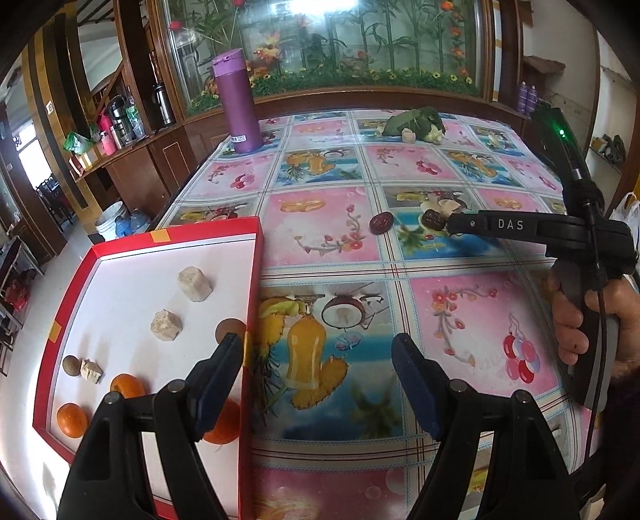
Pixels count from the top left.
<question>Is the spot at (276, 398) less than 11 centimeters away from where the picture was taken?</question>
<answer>no</answer>
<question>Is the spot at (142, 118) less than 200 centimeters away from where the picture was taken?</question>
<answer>yes</answer>
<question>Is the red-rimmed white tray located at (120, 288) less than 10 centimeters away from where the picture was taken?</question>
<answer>no</answer>
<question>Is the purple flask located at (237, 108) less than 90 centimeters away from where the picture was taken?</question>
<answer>yes</answer>
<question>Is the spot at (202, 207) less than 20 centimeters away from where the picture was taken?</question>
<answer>no</answer>
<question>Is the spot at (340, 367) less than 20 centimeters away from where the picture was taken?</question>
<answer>yes</answer>
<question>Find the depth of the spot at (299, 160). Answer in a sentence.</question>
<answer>The depth at the spot at (299, 160) is 37.9 centimeters.</answer>
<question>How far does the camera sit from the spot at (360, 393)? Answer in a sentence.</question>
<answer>The distance between the lens and the spot at (360, 393) is 14.8 centimeters.</answer>
